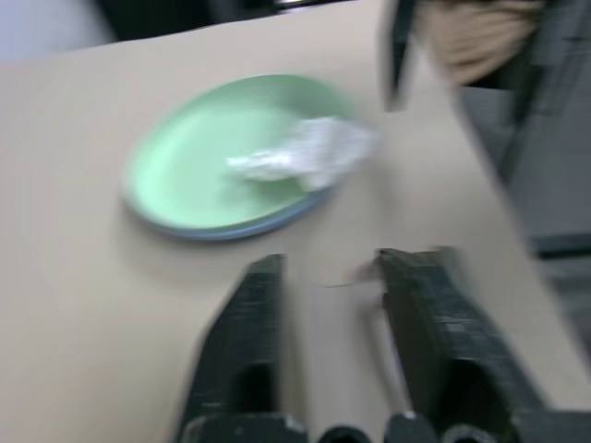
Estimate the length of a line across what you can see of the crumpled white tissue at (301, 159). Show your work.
Real span ~ 7.9 cm
Edge pixels: (264, 180), (365, 126)
Span in pixels = sqrt((365 - 264)**2 + (180 - 126)**2) = 115 px
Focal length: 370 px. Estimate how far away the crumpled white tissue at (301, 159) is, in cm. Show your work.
Distance = focal length * real span / span in pixels = 370 * 7.9 / 115 = 25.4 cm
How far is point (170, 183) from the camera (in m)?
0.303
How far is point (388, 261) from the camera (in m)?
0.092
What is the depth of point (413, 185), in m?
0.277
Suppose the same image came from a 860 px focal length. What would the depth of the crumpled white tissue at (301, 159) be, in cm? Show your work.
Distance = focal length * real span / span in pixels = 860 * 7.9 / 115 = 59.1 cm
